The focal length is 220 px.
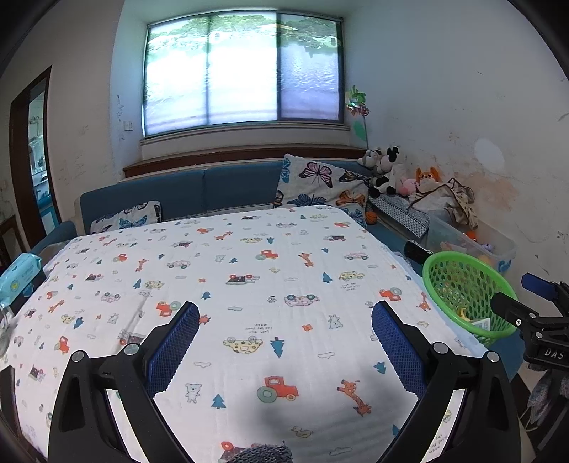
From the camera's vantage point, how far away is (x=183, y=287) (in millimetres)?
359

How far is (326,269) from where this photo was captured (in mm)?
407

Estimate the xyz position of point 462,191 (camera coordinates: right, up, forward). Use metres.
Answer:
(0.910, 0.257, 0.814)

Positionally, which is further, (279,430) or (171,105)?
(171,105)

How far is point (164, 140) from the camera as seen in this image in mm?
1680

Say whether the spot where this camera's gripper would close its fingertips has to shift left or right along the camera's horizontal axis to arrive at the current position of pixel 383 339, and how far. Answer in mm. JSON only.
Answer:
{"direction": "right", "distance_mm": 50}

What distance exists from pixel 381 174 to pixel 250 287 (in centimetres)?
136.2

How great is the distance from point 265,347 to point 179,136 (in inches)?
80.92

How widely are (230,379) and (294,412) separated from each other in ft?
0.274

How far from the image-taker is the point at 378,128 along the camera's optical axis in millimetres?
1479

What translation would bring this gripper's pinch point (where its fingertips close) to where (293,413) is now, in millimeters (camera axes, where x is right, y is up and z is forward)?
(10, -143, 47)

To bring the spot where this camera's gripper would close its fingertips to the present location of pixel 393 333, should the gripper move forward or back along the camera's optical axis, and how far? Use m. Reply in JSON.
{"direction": "back", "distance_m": 0.047}

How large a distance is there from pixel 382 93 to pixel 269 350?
1.865 m

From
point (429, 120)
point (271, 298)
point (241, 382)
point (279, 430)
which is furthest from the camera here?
point (429, 120)

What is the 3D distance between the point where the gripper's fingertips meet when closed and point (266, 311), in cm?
19.8

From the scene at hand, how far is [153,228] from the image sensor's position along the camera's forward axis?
0.583 m

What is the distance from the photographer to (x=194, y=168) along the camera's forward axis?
1.338 meters

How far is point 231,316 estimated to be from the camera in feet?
0.996

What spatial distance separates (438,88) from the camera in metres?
0.802

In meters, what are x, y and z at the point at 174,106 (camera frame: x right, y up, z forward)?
(-1.060, 1.313, 1.622)

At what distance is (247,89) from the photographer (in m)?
1.709

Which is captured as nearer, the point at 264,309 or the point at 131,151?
the point at 264,309

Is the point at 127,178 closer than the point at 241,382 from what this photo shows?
No

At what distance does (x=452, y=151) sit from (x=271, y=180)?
1125 millimetres

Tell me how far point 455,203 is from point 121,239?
1.399m

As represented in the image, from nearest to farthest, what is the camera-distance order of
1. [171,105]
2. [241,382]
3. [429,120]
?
[241,382] → [429,120] → [171,105]

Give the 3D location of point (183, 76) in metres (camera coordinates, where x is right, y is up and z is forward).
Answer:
(-0.970, 1.601, 1.495)
